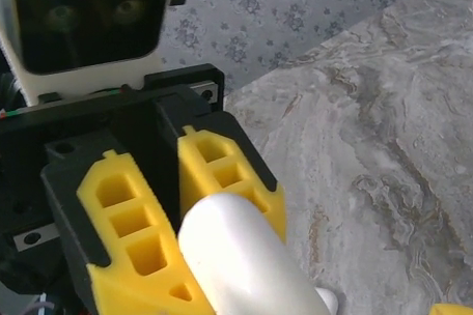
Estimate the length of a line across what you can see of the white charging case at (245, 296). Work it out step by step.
True size: about 2.6 cm
Edge pixels: (217, 314), (296, 265)
Apparent size = sqrt((296 - 217)^2 + (314 - 265)^2) = 93 px
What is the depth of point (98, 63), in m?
0.129
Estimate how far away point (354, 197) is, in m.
0.439
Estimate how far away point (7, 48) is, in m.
0.116
